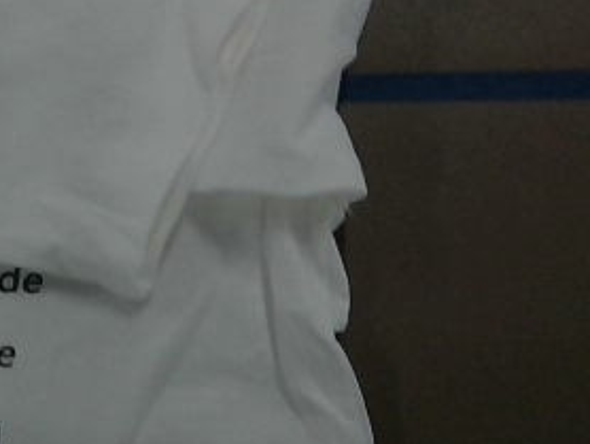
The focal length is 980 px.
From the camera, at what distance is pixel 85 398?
0.894 feet

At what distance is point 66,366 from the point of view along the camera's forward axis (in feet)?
0.901

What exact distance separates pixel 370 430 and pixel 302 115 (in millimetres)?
87

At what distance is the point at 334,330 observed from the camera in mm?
282

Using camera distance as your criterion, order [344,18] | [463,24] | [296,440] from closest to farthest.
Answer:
1. [296,440]
2. [344,18]
3. [463,24]

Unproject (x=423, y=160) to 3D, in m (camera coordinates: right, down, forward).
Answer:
(0.038, -0.019, 0.301)

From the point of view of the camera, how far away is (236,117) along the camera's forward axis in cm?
28.1

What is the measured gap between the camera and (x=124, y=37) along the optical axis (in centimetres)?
30.4

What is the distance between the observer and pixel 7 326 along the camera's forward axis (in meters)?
0.277

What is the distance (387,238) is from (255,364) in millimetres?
54

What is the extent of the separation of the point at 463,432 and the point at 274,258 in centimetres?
6.8

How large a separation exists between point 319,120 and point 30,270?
94 mm

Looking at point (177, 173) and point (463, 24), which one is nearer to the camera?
point (177, 173)

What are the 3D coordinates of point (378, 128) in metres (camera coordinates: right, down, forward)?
(0.025, -0.029, 0.304)

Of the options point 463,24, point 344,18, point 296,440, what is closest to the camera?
point 296,440

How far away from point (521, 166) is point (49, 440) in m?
0.157

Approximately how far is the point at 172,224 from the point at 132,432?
5.9 centimetres

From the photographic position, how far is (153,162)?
285 millimetres

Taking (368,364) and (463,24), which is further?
(463,24)

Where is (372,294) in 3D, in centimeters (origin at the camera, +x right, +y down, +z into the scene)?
(2.2, 2.0, 28.9)

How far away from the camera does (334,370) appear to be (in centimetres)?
27.4

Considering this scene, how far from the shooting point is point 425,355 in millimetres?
284

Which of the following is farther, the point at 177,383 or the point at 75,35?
the point at 75,35
